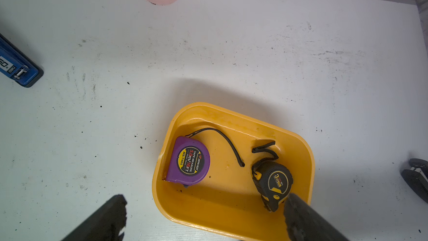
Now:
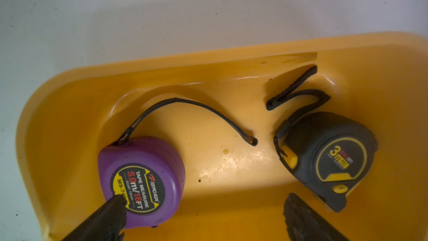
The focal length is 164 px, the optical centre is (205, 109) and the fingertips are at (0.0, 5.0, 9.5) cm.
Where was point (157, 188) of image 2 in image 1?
[200, 162]
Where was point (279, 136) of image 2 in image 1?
[254, 166]
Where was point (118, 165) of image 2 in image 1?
[187, 144]
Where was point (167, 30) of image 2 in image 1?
[221, 102]
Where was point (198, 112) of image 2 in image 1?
[221, 140]
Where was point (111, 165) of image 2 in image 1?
[183, 144]
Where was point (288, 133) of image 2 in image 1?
[258, 166]
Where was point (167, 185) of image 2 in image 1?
[205, 163]
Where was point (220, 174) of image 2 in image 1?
[221, 177]
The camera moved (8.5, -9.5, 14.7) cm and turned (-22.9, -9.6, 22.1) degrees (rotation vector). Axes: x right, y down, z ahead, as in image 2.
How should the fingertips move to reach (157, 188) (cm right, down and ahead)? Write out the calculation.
Same point in image 1: (200, 162)
Lens distortion: small
Without the rotation = (200, 162) rotated by (22.9, 9.6, -22.1) degrees = (234, 89)
Parallax in y = 89 - 188 = -99 px
Pixels from centre = 89 - 109 = -20 px
Depth = (focal length * move down - pixels from centre * move ahead) / parallax = (164 * (-9.5) - (-20) * 14.7) / (-99) = (-1558 - (-294)) / (-99) = -1264 / (-99) = 12.8 cm
Right of the camera: about -3.7 cm
Down from the camera: about 5.8 cm
Offset = (right, down, depth) - fingertips = (-3.7, 5.8, 12.8) - (0.0, 5.0, 9.5) = (-3.7, 0.8, 3.3) cm
Would closing now pinch that exact spot? no
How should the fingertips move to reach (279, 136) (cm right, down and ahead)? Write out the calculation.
Same point in image 1: (254, 166)
Lens distortion: small, but non-square pixels can throw off triangulation
Estimated depth: about 14.9 cm
Right of the camera: about 6.8 cm
Down from the camera: about 2.3 cm
Offset = (right, down, depth) - fingertips = (6.8, 2.3, 14.9) - (0.0, 5.0, 9.5) = (6.8, -2.7, 5.4) cm
Would closing now pinch that exact spot? no
